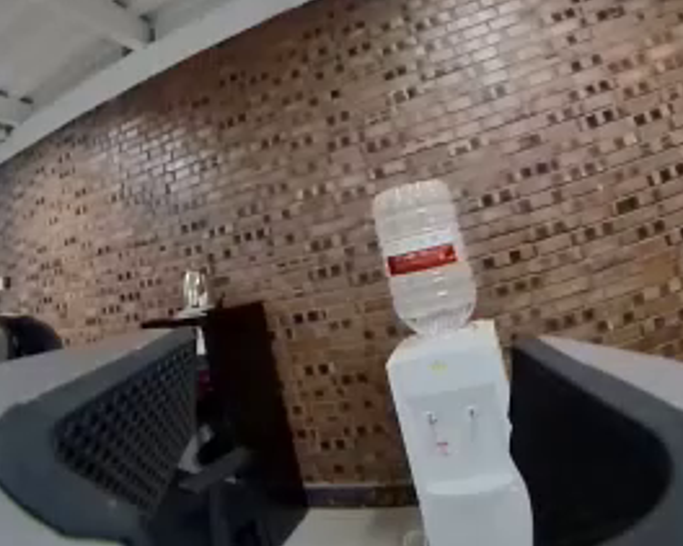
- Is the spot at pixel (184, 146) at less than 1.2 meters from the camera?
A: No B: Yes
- A: No
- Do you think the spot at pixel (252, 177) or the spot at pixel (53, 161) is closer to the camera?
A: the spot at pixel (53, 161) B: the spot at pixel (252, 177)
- B: the spot at pixel (252, 177)
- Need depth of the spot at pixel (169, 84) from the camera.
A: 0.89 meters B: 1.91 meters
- B: 1.91 meters
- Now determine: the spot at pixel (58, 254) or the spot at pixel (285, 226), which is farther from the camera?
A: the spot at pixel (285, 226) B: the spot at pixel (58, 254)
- B: the spot at pixel (58, 254)
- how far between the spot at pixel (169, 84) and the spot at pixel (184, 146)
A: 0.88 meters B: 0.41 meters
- B: 0.41 meters
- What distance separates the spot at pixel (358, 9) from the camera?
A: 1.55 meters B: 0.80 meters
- A: 1.55 meters
